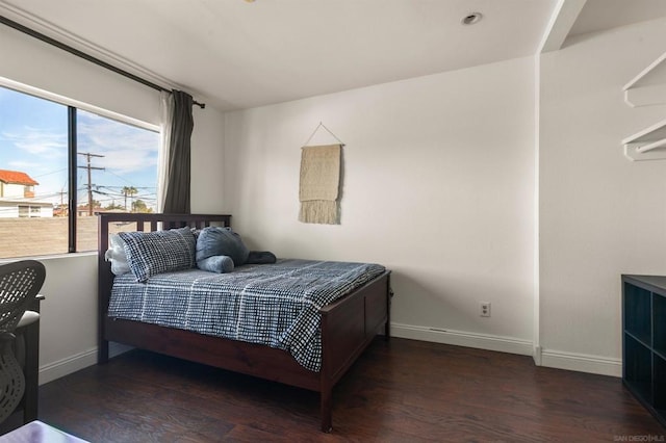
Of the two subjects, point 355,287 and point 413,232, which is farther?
point 413,232

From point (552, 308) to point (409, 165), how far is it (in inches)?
62.1

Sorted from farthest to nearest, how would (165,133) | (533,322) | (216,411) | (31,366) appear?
1. (165,133)
2. (533,322)
3. (216,411)
4. (31,366)

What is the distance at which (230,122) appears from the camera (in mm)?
3701

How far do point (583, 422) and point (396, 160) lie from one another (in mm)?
2195

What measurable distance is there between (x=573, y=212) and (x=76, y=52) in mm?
3767

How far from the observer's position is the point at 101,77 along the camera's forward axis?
246 cm

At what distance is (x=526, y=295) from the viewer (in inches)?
98.6

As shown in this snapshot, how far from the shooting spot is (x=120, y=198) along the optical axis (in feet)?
8.94

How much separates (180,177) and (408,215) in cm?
222

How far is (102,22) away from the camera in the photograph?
2023 mm

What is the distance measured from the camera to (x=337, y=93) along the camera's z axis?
3.15 meters

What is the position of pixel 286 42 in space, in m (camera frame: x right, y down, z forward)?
(-0.34, -1.32, 2.28)

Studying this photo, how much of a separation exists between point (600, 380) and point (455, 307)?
101 centimetres

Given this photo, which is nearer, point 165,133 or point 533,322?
point 533,322

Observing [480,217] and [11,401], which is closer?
[11,401]

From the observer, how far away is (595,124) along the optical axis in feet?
7.18

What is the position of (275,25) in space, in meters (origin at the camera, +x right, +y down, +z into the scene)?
(-0.39, -1.32, 2.09)

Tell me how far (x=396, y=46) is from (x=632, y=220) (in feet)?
6.71

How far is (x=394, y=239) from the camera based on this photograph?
9.56ft

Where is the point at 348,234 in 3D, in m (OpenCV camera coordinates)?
(0.15, 0.13, 3.10)

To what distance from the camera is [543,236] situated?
230 centimetres

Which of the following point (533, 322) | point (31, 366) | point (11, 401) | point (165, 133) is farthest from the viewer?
point (165, 133)
